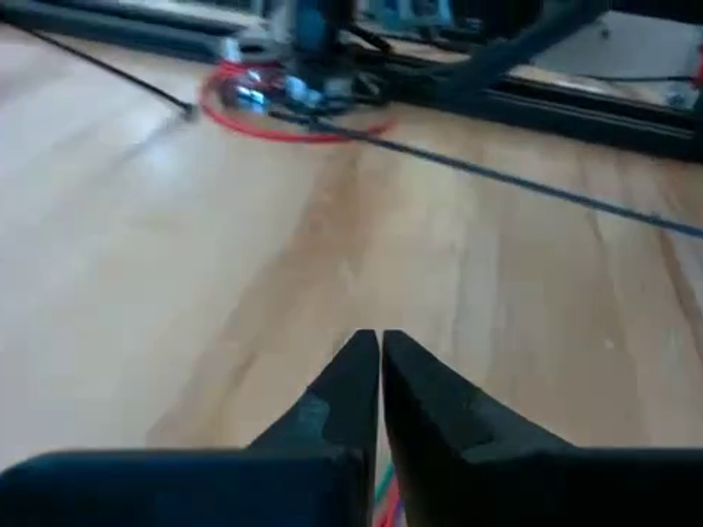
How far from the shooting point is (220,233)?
0.899 ft

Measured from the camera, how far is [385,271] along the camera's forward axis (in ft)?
0.867

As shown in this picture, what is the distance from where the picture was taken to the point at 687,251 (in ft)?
1.031

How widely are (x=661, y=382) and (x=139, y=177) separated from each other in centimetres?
31.9

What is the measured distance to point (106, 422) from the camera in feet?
0.587

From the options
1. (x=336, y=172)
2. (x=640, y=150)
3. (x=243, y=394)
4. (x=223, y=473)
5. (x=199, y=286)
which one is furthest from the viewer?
(x=640, y=150)

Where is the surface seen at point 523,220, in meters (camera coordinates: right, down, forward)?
(0.115, -0.029, 0.320)

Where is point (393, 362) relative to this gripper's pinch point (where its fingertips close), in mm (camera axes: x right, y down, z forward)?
(1, -2, -23)

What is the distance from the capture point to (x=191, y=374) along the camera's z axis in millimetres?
200

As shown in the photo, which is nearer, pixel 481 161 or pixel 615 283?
pixel 615 283

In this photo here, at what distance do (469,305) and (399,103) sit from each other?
25.4cm

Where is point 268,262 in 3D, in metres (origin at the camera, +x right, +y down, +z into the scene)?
(-0.046, 0.000, 0.260)

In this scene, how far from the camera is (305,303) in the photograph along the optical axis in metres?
0.240

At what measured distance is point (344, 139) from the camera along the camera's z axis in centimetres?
37.7

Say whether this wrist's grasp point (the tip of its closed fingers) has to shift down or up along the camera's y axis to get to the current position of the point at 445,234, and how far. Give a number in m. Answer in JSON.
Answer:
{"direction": "up", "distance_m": 0.038}

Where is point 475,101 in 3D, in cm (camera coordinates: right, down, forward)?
(11.0, -14.5, 42.8)

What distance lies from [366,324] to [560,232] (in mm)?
160

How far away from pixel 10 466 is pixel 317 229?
0.606ft

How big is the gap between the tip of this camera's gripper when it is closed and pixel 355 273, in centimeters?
15.3

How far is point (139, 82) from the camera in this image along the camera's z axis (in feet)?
1.374

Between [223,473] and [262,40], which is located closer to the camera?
[223,473]

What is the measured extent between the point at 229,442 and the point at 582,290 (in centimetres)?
20.7

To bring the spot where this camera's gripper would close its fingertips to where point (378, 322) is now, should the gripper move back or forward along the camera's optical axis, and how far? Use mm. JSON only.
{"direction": "forward", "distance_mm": 125}

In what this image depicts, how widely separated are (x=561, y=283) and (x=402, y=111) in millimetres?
227

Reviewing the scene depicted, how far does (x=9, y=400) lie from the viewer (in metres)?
0.181

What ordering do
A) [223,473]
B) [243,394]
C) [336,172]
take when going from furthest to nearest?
[336,172] → [243,394] → [223,473]

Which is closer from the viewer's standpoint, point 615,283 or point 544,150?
point 615,283
